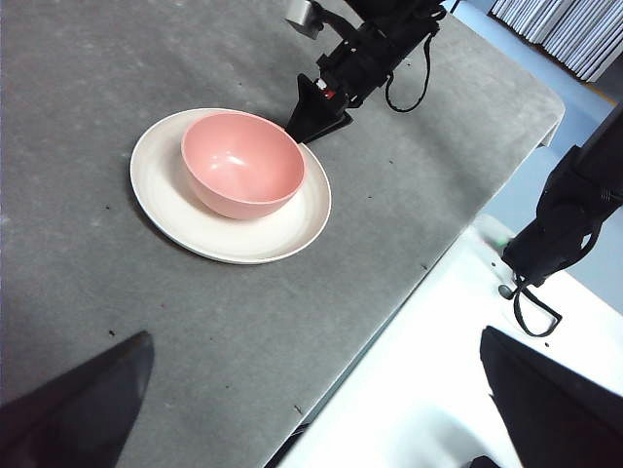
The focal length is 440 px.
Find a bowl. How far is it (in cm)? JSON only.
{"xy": [244, 161], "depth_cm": 48.4}
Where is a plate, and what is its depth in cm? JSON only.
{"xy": [161, 200], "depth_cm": 42.2}
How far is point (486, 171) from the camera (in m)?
0.654
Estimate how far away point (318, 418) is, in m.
0.367
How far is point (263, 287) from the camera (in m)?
0.418
